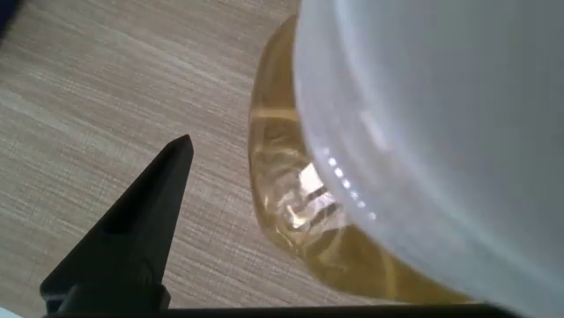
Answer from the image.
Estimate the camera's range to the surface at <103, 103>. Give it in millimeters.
I'd say 202 mm.

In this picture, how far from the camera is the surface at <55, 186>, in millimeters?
I'd say 194 mm.

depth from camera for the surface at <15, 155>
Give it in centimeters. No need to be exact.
Close to 20 cm.

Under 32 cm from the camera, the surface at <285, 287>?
Yes

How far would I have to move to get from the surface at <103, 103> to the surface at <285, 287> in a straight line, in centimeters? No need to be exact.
They're about 18 cm apart.

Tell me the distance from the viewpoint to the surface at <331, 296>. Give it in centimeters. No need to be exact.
Close to 18 cm.

